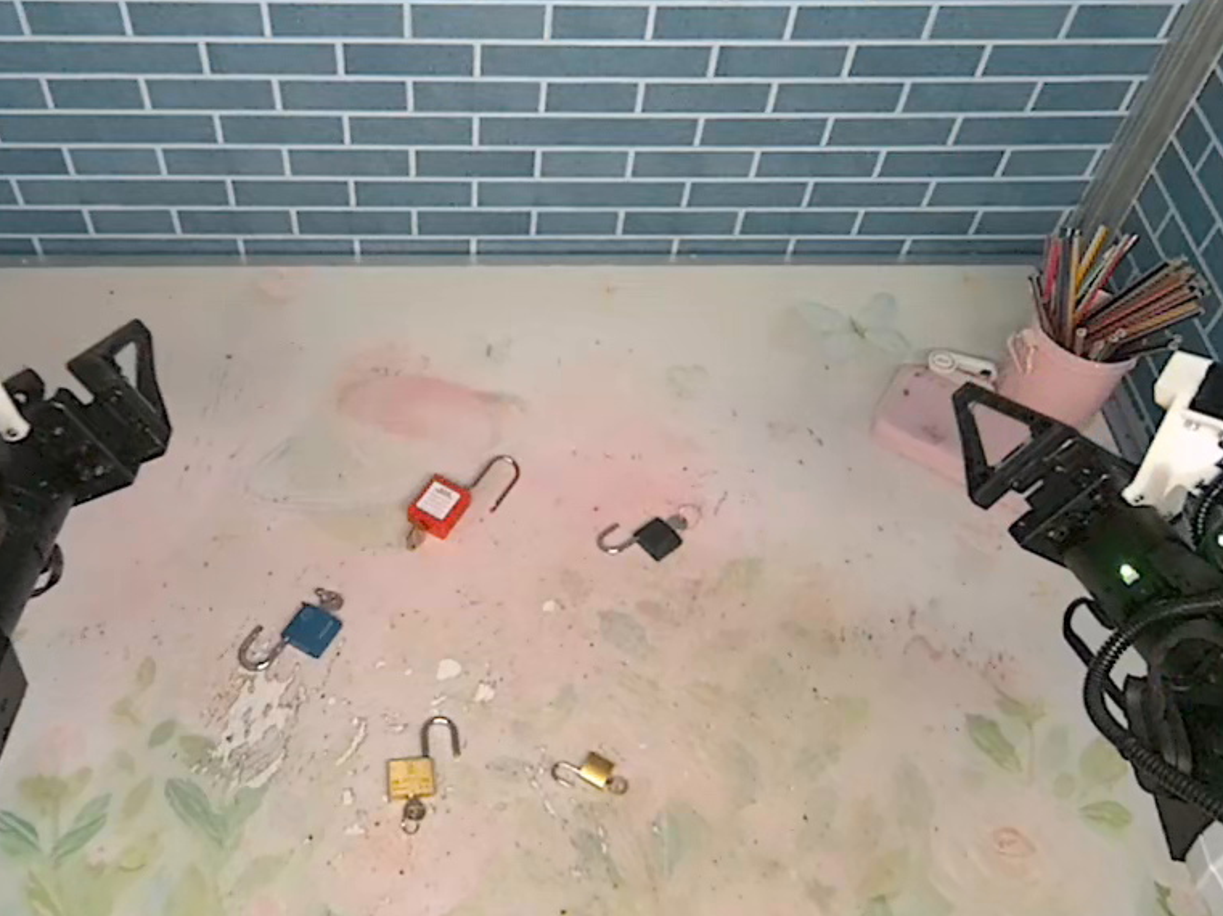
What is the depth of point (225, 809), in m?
0.876
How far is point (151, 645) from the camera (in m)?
0.961
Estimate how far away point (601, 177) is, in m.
1.183
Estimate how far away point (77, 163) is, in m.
1.182
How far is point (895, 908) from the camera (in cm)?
83.4
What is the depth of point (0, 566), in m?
0.529
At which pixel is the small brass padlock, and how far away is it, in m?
(598, 770), 0.891 m
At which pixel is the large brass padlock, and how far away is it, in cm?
(407, 776), 88.6 cm
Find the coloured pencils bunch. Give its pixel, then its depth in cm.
(1090, 290), 106.0 cm
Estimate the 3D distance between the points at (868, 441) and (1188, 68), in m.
0.443
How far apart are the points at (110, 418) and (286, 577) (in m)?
0.408
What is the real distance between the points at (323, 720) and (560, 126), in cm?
59.0
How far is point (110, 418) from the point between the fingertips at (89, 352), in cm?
9.2
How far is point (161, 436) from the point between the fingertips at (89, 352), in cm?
10.3
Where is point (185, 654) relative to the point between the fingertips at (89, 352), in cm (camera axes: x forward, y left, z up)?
24.3, 0.1, -23.9
